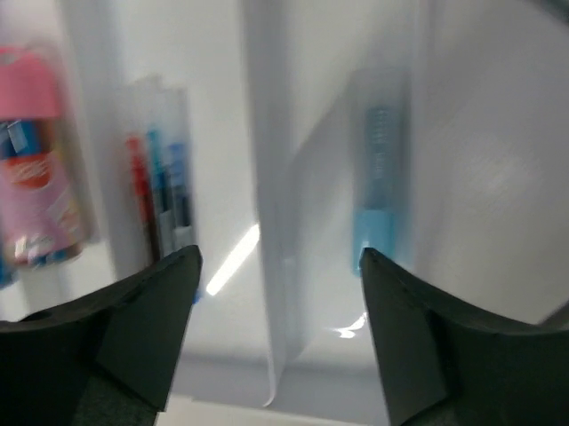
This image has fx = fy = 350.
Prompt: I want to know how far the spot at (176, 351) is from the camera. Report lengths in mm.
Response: 125 mm

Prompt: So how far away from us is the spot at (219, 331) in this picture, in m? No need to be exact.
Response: 0.25 m

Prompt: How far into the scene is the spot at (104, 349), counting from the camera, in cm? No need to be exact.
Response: 8 cm

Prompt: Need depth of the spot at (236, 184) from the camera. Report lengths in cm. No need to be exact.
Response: 22 cm

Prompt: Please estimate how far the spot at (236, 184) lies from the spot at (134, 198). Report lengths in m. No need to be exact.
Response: 0.07 m

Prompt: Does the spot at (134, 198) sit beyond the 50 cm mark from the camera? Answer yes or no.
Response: no

